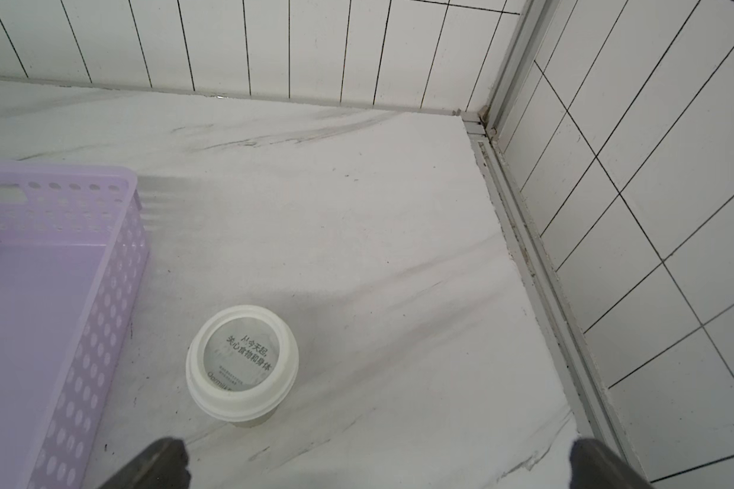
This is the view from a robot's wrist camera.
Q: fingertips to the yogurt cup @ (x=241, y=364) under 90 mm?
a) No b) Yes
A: a
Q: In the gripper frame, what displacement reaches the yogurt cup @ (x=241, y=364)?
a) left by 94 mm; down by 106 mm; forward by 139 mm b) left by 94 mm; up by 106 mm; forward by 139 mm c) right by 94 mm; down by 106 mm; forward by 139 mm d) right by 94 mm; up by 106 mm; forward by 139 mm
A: a
